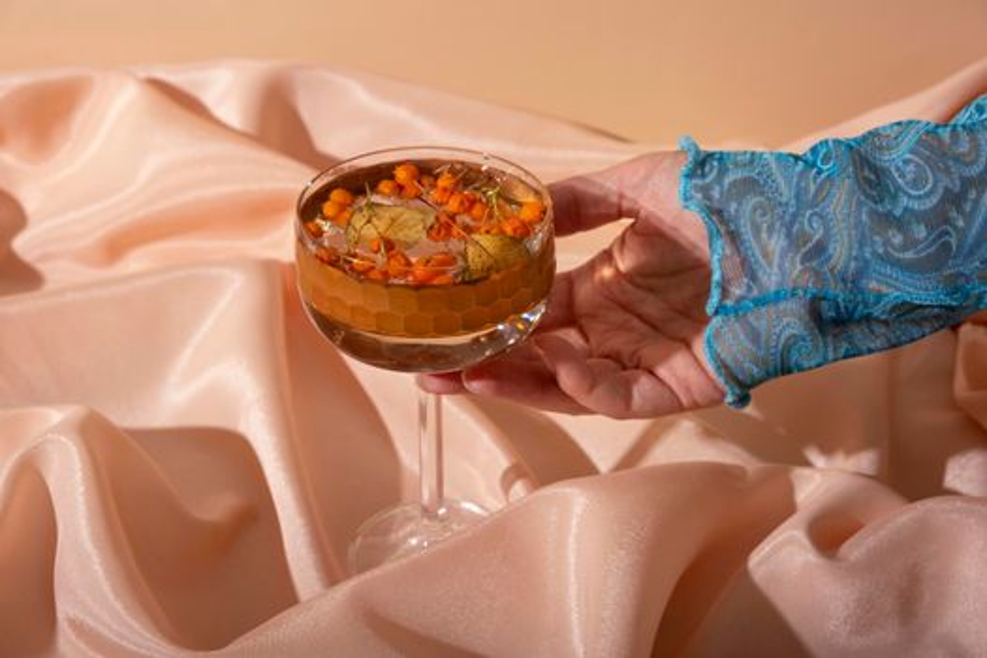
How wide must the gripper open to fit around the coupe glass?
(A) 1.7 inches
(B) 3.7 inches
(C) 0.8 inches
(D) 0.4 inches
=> B
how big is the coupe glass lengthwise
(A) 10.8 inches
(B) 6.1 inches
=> B
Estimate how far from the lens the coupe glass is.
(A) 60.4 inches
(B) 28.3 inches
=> B
